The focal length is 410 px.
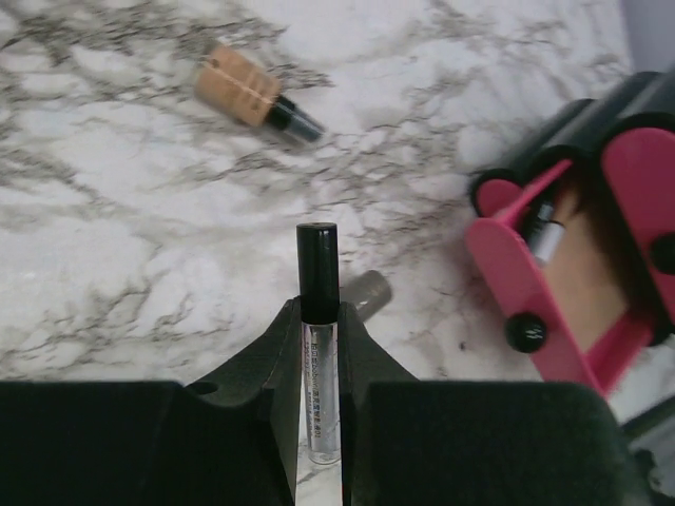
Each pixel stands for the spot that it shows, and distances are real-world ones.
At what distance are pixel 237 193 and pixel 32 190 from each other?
11.9 centimetres

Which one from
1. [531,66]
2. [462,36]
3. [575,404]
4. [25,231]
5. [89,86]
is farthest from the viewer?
[531,66]

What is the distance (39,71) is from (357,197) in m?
0.22

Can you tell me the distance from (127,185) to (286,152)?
115 millimetres

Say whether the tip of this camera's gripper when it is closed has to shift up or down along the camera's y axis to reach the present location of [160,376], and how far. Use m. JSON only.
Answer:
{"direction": "down", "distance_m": 0.054}

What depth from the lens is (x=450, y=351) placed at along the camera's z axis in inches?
14.66

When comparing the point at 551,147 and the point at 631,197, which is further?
the point at 551,147

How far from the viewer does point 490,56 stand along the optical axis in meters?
0.46

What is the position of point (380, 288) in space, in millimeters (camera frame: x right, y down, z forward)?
(29, 22, 307)

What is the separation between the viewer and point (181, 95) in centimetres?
28.0

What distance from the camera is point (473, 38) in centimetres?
44.8

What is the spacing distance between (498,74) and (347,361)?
471 millimetres

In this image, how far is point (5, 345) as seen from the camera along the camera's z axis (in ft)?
0.71

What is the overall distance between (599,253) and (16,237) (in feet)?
1.38

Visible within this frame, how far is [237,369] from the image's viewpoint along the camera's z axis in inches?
3.38

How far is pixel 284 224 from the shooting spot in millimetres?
306

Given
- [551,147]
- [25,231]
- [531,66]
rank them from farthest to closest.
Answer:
[531,66] > [551,147] > [25,231]

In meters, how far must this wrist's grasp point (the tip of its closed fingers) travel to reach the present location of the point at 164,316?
0.15

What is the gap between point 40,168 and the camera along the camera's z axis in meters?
0.23

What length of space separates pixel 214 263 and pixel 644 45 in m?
0.75

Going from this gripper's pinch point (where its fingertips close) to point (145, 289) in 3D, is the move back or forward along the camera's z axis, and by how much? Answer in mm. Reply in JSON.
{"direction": "forward", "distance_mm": 105}

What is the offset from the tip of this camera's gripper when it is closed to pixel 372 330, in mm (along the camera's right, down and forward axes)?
(32, 39, 184)

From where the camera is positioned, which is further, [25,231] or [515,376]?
[515,376]

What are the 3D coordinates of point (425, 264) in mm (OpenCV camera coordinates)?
(76, 5, 371)

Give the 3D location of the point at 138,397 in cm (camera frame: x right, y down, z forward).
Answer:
(-1.7, 1.2, 3.5)

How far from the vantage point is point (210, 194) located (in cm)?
28.2

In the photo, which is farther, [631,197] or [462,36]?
[462,36]
